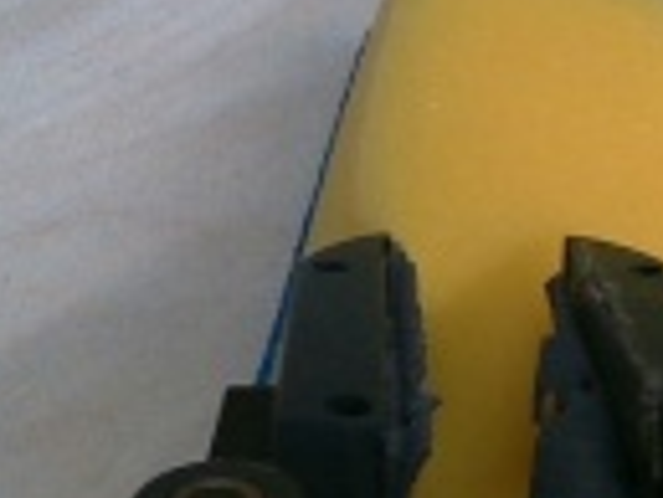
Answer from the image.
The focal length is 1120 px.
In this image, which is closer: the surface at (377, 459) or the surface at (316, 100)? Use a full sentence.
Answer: When the surface at (377, 459) and the surface at (316, 100) are compared by distance to the camera, the closer is the surface at (377, 459).
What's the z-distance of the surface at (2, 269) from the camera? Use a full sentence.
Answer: In camera coordinates, the surface at (2, 269) has a depth of 13.6 centimetres.
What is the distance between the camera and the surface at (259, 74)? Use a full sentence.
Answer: The surface at (259, 74) has a depth from the camera of 14.7 centimetres.
